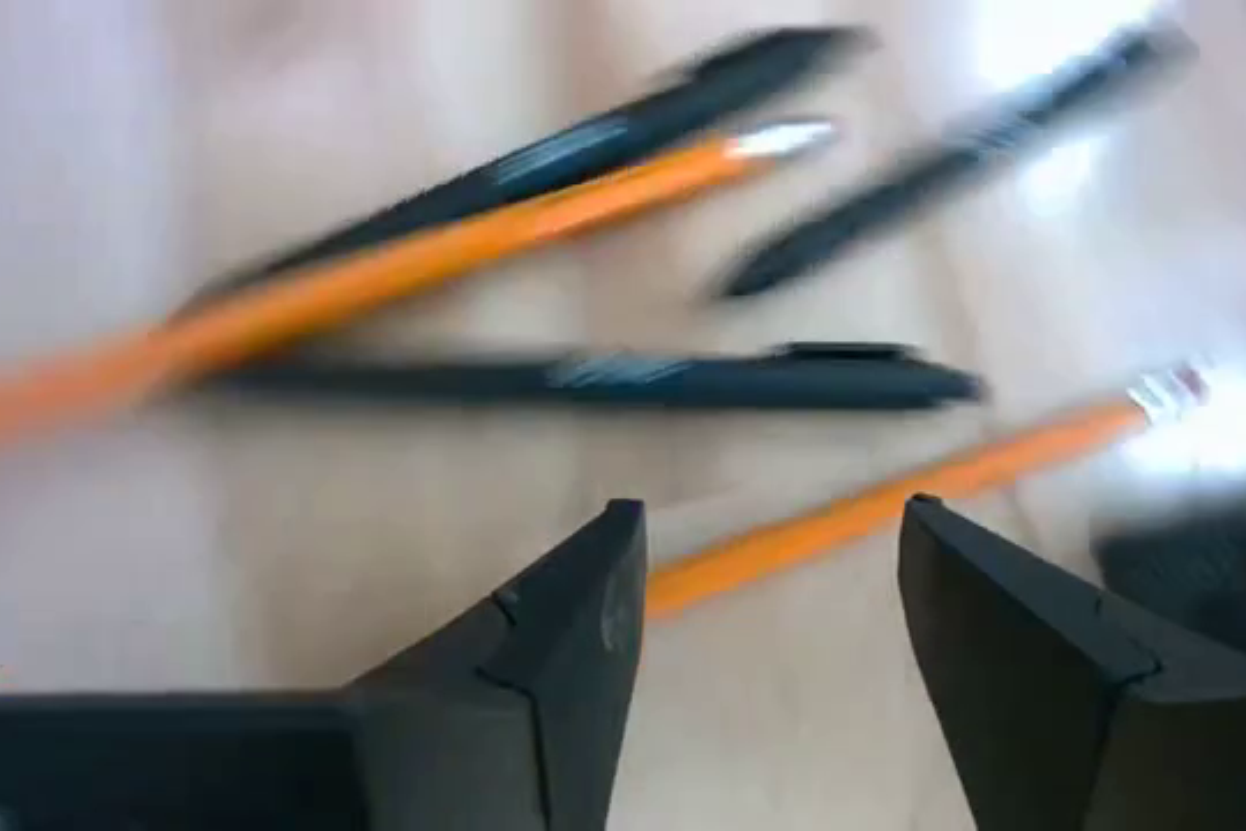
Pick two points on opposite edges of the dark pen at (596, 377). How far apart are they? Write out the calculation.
Physical size ≈ 13.9 cm
Opposite edges: (224, 377), (974, 377)
Size in pixels = 974 − 224 = 750 px
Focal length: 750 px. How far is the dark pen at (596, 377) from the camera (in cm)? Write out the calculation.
Depth = focal length × physical size / size in pixels = 750 × 13.9 / 750 = 13.9 cm
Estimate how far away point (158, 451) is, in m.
0.114
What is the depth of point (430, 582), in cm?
12.3
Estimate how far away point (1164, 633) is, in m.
0.068
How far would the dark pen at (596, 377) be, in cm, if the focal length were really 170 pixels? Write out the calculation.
Depth = focal length × physical size / size in pixels = 170 × 13.9 / 750 = 3.2 cm
